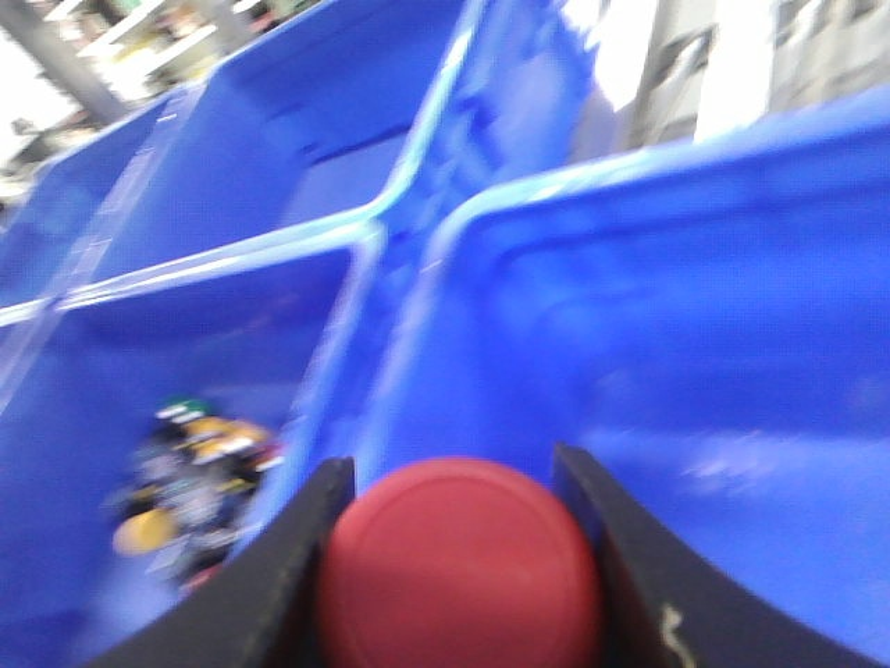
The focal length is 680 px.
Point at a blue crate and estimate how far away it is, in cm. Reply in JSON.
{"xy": [672, 309], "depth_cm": 34.0}
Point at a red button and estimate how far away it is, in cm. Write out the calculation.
Position in the image: (459, 564)
Endpoints: (323, 562), (593, 562)
Apparent size = 593 - 323 = 270 px
Physical size ~ 3.5 cm
Distance = focal length * physical size / apparent size = 680 * 3.5 / 270 = 8.8 cm
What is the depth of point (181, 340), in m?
0.629
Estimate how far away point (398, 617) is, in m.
0.083
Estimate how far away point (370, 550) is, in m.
0.088
